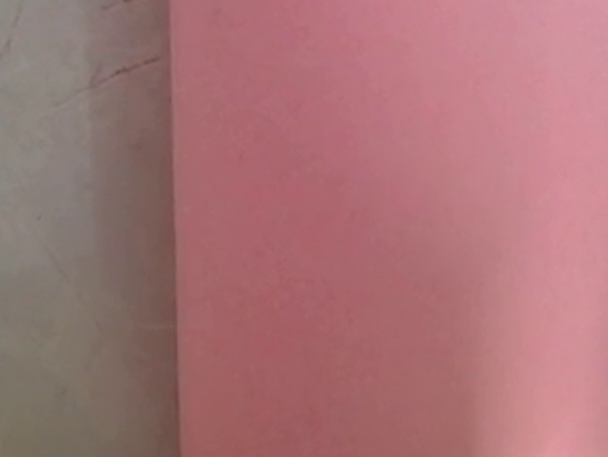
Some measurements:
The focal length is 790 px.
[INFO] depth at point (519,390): 0.114 meters
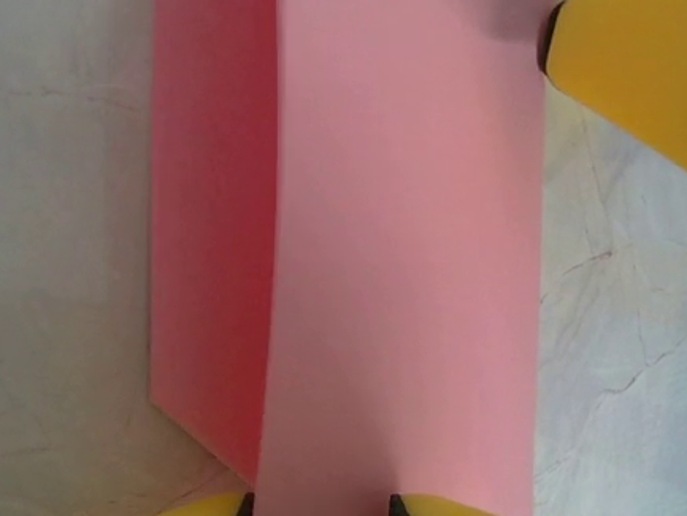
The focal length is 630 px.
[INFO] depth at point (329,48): 0.097 meters
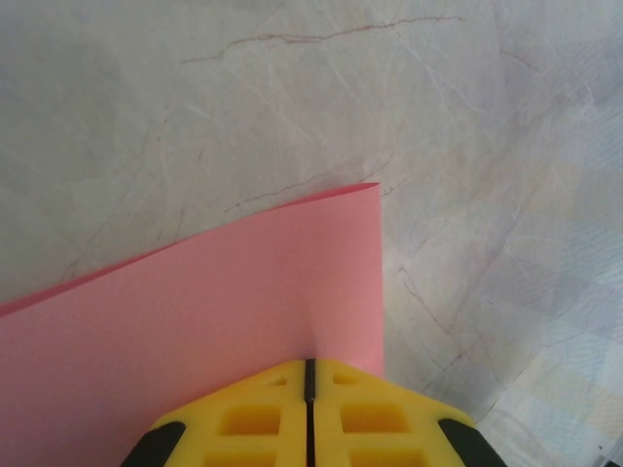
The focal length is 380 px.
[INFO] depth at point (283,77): 0.069 meters
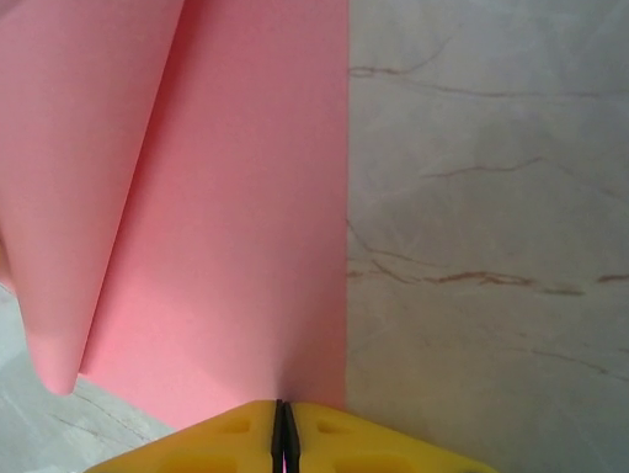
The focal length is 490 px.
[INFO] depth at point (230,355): 0.093 meters
